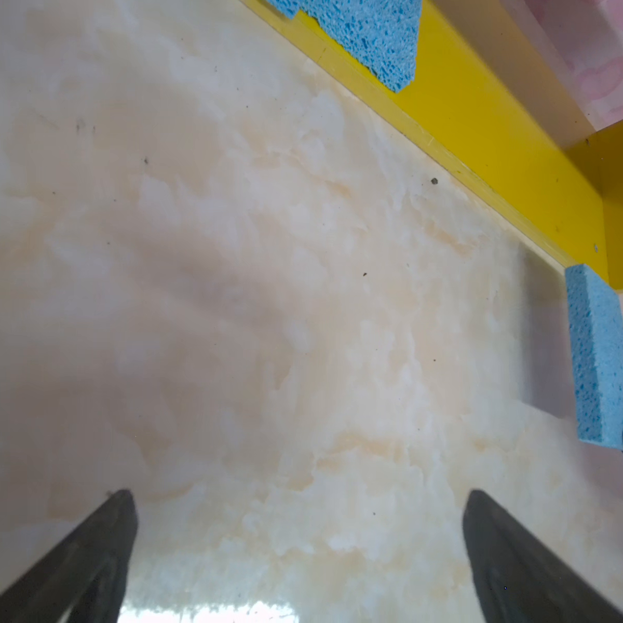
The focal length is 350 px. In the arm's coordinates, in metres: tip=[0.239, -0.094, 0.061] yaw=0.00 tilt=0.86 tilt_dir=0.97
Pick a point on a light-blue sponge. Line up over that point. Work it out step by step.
Light-blue sponge: at (377, 27)
Going straight down, the gripper lands at: (217, 473)
Gap right in the picture ~ 0.073 m
Gap up in the picture ~ 0.218 m
Picture right, in the arm's axes = (cos(yaw), sin(yaw)) = (cos(0.00), sin(0.00)) = (1.000, 0.000)
Picture up, in the arm's axes = (-sin(yaw), cos(yaw)) = (0.000, 1.000)
Move = gap right * picture right + gap up * picture up = 0.073 * (1.000, 0.000) + 0.218 * (0.000, 1.000) = (0.073, 0.218) m
Goal = tip + move = (0.239, -0.094) + (0.073, 0.218) = (0.312, 0.124) m
Distance to move = sqrt(0.073**2 + 0.218**2) = 0.230 m
Lined up before the move (within 0.02 m)? 0.230 >= 0.02, so no
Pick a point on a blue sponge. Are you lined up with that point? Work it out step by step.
Blue sponge: at (601, 373)
Going straight down, the gripper lands at: (217, 473)
Gap right in the picture ~ 0.277 m
Gap up in the picture ~ 0.040 m
Picture right, in the arm's axes = (cos(yaw), sin(yaw)) = (cos(0.00), sin(0.00)) = (1.000, 0.000)
Picture up, in the arm's axes = (-sin(yaw), cos(yaw)) = (0.000, 1.000)
Move = gap right * picture right + gap up * picture up = 0.277 * (1.000, 0.000) + 0.040 * (0.000, 1.000) = (0.277, 0.040) m
Goal = tip + move = (0.239, -0.094) + (0.277, 0.040) = (0.516, -0.054) m
Distance to move = sqrt(0.277**2 + 0.040**2) = 0.280 m
Lined up (within 0.02 m)? 0.280 >= 0.02, so no
